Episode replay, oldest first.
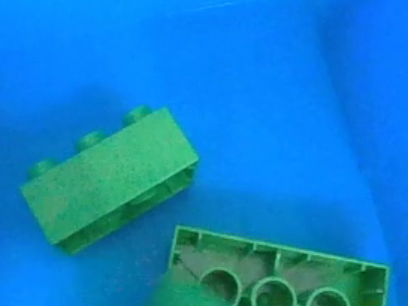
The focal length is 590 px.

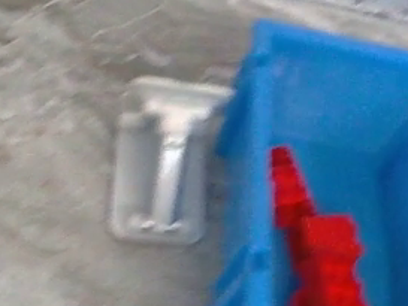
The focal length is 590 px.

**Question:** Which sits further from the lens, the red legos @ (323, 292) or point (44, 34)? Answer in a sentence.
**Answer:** Seen from the camera, of point (44, 34) and the red legos @ (323, 292) the further one is point (44, 34).

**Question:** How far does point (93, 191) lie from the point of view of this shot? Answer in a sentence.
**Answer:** The camera is separated from point (93, 191) by 42.4 cm.

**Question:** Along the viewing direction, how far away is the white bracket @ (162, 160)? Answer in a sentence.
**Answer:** Seen from the camera, the white bracket @ (162, 160) lies at a depth of 38.7 cm.

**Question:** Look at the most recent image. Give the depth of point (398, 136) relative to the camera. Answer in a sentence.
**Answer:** Relative to the camera, point (398, 136) sits at a depth of 46.6 cm.

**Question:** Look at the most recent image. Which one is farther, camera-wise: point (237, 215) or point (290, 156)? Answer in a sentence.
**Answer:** From the camera's viewpoint, the farther of point (237, 215) and point (290, 156) is point (290, 156).

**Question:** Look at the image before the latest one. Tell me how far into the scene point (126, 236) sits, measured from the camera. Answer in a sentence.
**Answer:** The range from the camera to point (126, 236) is 18.9 cm.

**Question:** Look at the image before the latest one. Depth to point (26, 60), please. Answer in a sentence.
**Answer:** Point (26, 60) appears at a camera distance of 20.1 cm.

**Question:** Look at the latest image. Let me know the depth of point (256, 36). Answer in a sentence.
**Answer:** The distance from the camera to point (256, 36) is 38.7 cm.

